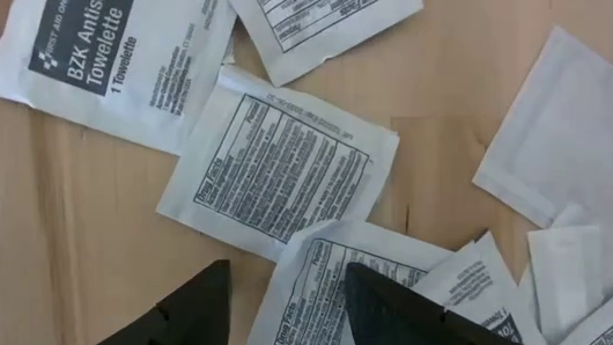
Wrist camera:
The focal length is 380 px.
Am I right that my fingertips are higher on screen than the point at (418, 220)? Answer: nope
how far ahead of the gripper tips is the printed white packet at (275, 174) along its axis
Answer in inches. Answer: 0.5
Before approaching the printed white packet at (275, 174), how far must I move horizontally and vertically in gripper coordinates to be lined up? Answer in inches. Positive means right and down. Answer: (-0.2, -1.1)
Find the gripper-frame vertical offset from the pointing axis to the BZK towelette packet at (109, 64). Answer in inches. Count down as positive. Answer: -2.3
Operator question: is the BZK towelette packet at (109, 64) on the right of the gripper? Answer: nope
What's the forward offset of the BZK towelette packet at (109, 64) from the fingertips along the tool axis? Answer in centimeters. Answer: 1.4
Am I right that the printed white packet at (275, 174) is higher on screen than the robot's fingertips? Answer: yep
